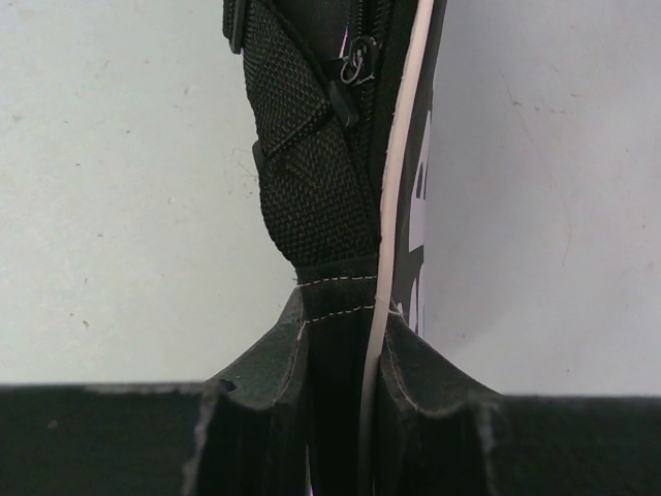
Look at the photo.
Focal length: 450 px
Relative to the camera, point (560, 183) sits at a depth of 0.359 meters.
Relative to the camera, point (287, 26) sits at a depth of 0.099 meters.
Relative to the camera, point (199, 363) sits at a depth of 0.284 meters.
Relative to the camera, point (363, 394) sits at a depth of 0.093 meters.
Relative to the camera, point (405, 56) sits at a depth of 0.094 meters.
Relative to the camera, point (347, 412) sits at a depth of 0.095 meters.
